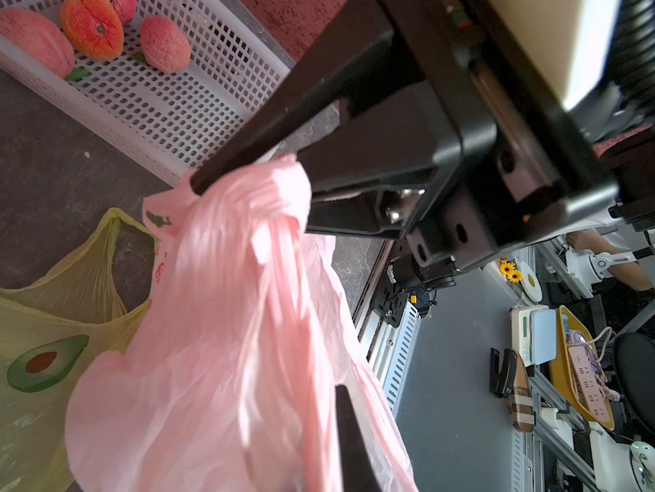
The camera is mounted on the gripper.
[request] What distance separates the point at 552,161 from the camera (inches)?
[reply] 2.7
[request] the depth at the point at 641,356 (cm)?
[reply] 103.0
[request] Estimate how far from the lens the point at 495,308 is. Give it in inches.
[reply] 29.6
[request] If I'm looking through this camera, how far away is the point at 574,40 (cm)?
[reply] 5.7
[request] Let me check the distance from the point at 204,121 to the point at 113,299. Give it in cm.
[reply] 27.8
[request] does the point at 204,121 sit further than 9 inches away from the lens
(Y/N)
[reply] Y
